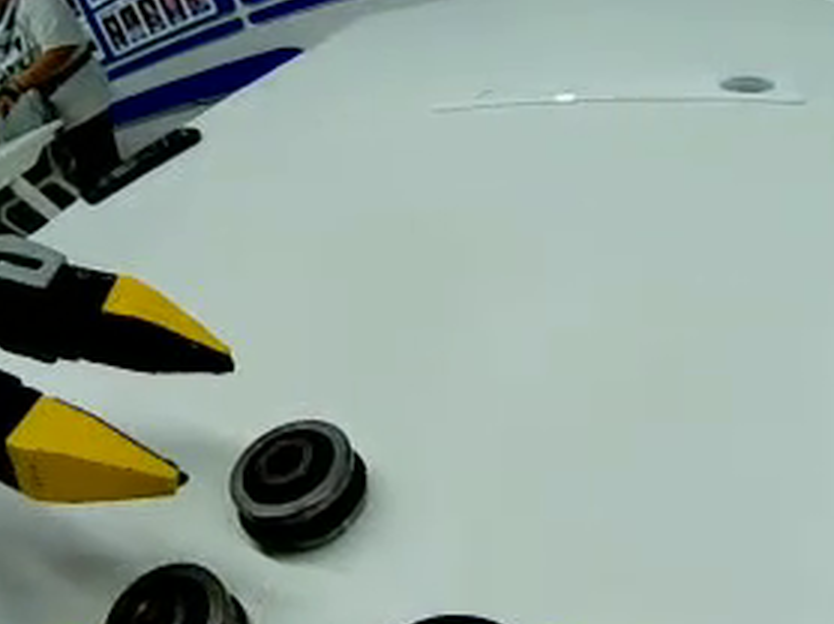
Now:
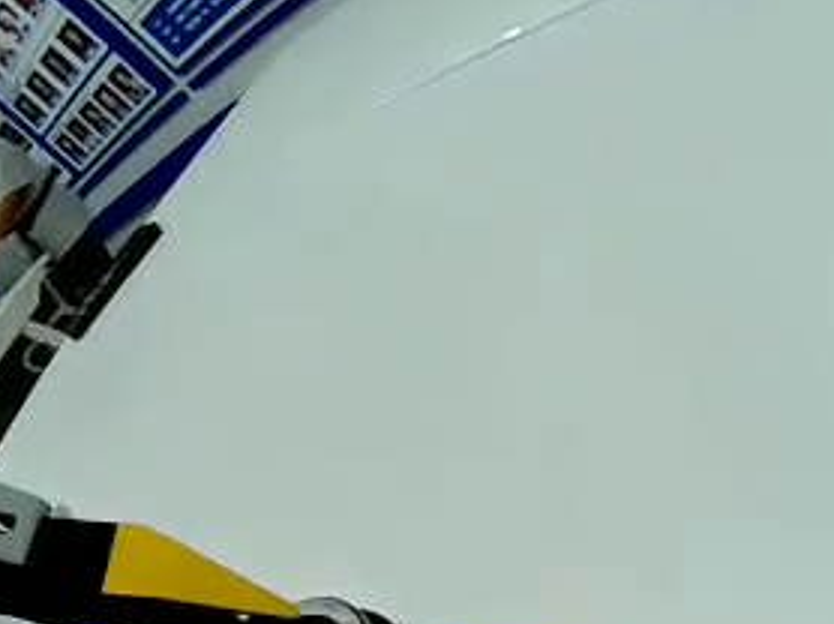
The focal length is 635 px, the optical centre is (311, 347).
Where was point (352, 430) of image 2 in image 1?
[352, 328]
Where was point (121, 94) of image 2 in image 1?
[182, 0]
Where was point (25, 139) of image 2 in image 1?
[76, 6]
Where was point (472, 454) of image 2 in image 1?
[442, 364]
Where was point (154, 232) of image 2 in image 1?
[194, 135]
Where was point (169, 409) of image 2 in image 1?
[186, 278]
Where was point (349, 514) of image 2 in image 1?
[337, 381]
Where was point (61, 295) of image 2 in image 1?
[57, 164]
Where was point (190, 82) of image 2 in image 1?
[251, 14]
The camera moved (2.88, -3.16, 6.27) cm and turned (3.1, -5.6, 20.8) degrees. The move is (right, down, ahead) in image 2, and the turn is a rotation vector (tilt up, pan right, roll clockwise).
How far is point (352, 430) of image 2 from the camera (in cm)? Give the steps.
Match in image 1: (352, 328)
Lens distortion: small
Corrected for the turn = (352, 328) rotated by (-3.1, 5.6, -20.8) degrees = (410, 337)
Parallax in y = 337 - 430 = -93 px
Pixels from centre = 337 - 347 = -10 px
Depth = (focal length · move down - pixels from centre · move ahead) / parallax = (635 · (-3.16) - (-10) · 6.27) / (-93) = (-2006.6 - (-62.7)) / (-93) = -1943.9 / (-93) = 20.9 cm
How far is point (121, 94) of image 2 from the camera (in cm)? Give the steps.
Match in image 1: (182, 0)
Lens distortion: too large to triangulate
Estimated depth ≈ 286.8 cm
